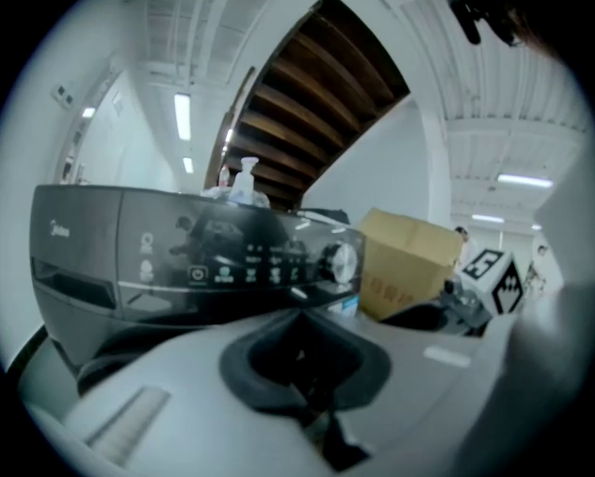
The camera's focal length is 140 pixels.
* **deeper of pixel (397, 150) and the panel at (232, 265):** pixel (397, 150)
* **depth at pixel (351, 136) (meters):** 1.4
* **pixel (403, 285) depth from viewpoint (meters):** 0.6
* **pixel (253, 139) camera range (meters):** 1.3
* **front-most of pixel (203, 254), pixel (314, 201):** pixel (203, 254)
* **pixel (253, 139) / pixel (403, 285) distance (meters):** 1.8
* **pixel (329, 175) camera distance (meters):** 1.8
